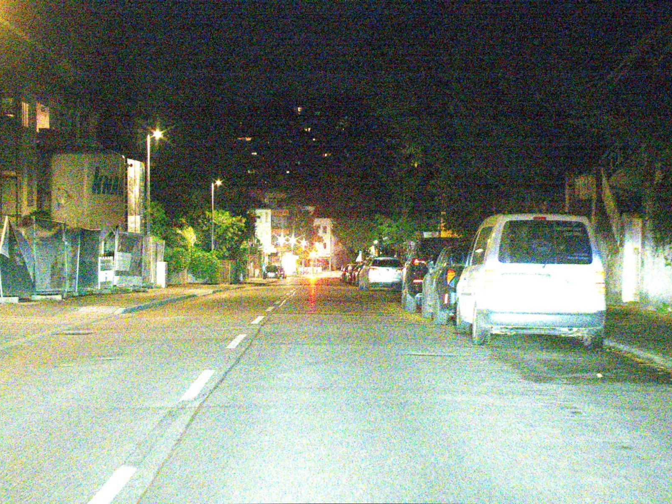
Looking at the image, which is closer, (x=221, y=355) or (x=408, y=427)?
(x=408, y=427)

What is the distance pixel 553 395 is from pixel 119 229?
124 ft

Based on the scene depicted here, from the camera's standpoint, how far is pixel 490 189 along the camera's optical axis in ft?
159

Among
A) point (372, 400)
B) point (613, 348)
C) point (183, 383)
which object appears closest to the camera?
point (372, 400)

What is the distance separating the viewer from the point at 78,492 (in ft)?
26.9

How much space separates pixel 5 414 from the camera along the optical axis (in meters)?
11.9

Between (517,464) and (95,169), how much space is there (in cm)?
4090

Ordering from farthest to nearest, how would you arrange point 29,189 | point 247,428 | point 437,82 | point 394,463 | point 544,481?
point 29,189, point 437,82, point 247,428, point 394,463, point 544,481

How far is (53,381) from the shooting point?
14.1m

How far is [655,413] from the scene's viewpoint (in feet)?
39.0

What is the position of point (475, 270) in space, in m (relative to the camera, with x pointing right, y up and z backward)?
(2.09, -0.28, -21.50)

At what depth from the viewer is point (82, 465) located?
916cm

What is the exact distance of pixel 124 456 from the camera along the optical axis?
9.42 meters

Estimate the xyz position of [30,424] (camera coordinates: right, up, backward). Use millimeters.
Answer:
(-2343, -1317, -11055)

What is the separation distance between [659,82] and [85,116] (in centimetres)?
5041

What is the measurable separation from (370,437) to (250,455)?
116cm

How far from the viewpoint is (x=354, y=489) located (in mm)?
8216

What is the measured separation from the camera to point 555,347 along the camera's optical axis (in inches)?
753

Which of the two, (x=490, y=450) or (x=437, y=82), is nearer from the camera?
(x=490, y=450)

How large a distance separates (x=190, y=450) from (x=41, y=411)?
8.58 ft

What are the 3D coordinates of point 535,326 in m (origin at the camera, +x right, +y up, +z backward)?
(2.71, -1.01, -19.56)

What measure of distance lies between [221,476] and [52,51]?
59.1 meters

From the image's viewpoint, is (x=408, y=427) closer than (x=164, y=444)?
No
